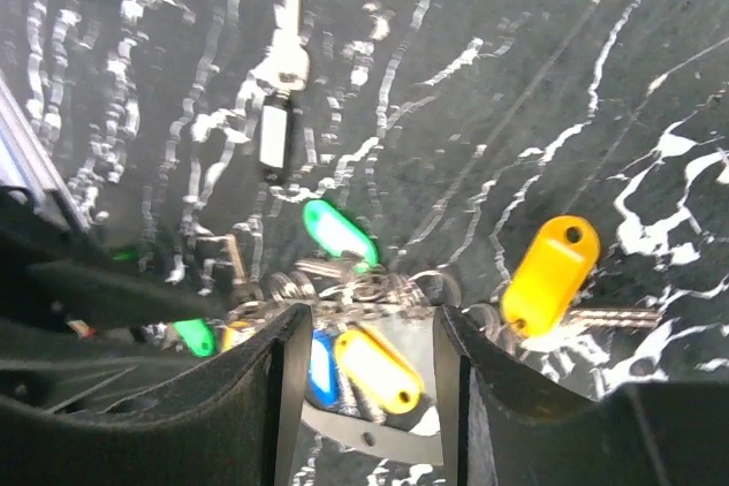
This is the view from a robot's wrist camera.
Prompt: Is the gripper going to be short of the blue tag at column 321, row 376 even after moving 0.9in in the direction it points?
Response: yes

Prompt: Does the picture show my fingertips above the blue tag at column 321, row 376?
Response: yes

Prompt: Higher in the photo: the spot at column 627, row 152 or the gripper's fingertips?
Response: the spot at column 627, row 152

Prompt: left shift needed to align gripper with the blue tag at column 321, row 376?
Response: yes

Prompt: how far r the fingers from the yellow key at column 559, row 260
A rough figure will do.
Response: about 7cm

